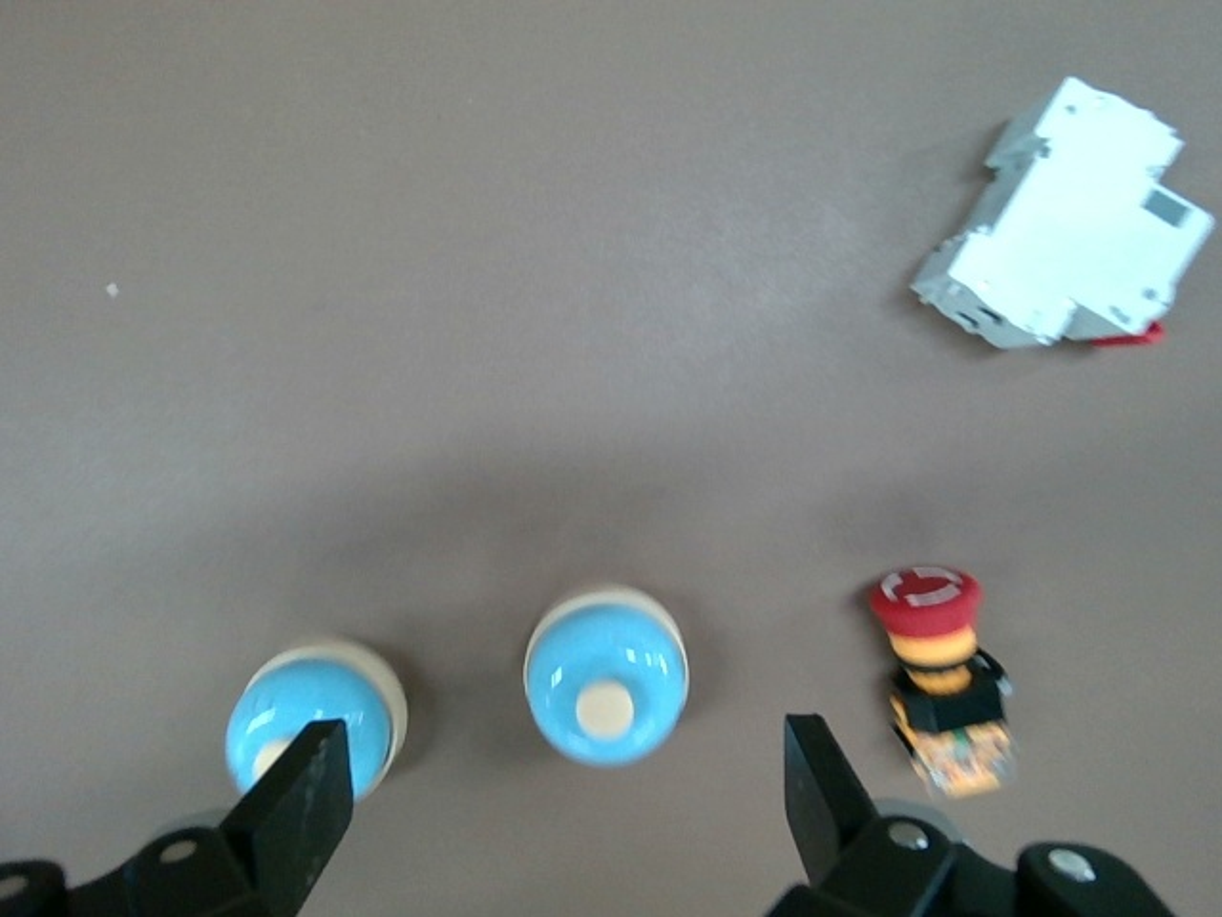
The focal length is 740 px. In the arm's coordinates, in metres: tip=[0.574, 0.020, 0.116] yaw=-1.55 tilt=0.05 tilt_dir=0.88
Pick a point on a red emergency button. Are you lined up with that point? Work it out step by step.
Red emergency button: pixel (919, 600)
Where the gripper would land: (595, 595)
Offset right in the picture ≈ 0.115 m
Offset up in the picture ≈ 0.001 m
Picture right, in the arm's axes = (cos(yaw), sin(yaw)) = (cos(-1.55), sin(-1.55)) = (0.021, -1.000)
Picture up, in the arm's axes = (-sin(yaw), cos(yaw)) = (1.000, 0.021)
Move = offset right * picture right + offset up * picture up = 0.115 * (0.021, -1.000) + 0.001 * (1.000, 0.021) = (0.003, -0.115) m
Goal = tip + move = (0.574, 0.020) + (0.003, -0.115) = (0.577, -0.095) m
Distance to move = sqrt(0.003^2 + (-0.115)^2) = 0.115 m
Lined up (within 0.02 m)? 0.115 >= 0.02, so no
